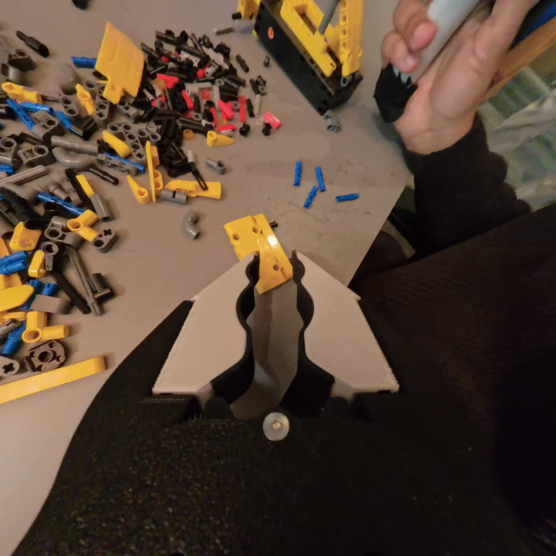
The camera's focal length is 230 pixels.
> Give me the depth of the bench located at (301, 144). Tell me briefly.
Depth: 222 millimetres.
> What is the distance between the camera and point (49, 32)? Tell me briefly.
Maybe 169 millimetres.
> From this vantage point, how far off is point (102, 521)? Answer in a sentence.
Its depth is about 39 millimetres.
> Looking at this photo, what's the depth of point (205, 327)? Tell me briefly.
Depth: 82 millimetres.
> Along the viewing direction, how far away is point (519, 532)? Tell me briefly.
Around 116 millimetres.
